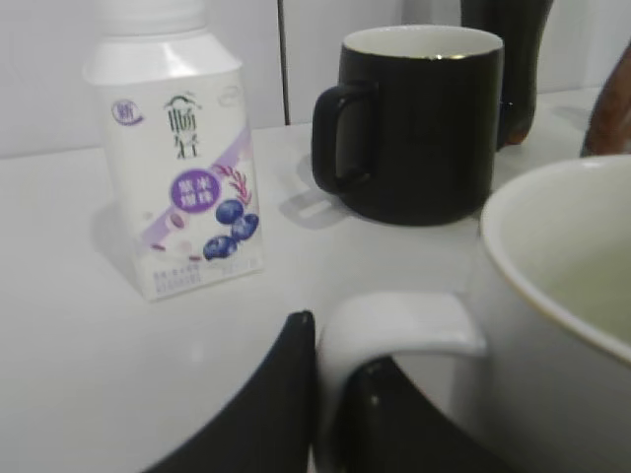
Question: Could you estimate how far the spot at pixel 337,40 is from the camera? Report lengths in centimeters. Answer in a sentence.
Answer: The spot at pixel 337,40 has a depth from the camera of 37 centimeters.

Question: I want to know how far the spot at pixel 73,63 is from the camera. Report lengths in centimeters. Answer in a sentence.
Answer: The spot at pixel 73,63 appears at a camera distance of 33 centimeters.

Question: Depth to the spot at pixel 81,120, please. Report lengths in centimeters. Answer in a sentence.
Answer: The spot at pixel 81,120 has a depth from the camera of 35 centimeters.

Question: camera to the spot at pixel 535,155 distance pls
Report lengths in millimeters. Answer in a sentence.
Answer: The camera sees the spot at pixel 535,155 at a depth of 328 millimeters.

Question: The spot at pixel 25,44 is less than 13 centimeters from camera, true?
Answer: No.

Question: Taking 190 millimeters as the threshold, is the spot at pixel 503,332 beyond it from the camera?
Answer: No.

